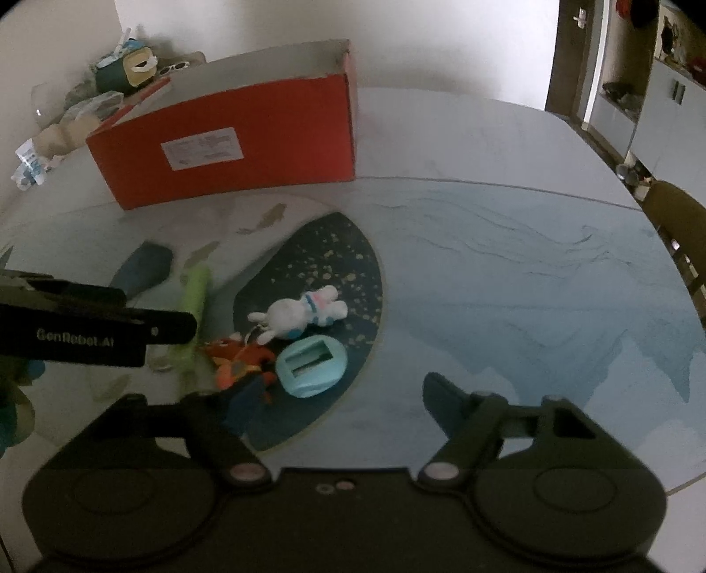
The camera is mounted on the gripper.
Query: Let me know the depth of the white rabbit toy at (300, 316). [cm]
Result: 18.2 cm.
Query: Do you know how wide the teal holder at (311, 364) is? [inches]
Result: 1.5 in.
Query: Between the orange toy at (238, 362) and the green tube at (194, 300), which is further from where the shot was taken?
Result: The green tube.
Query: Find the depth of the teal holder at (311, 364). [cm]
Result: 16.4 cm.
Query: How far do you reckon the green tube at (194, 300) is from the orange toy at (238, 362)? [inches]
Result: 2.5 in.
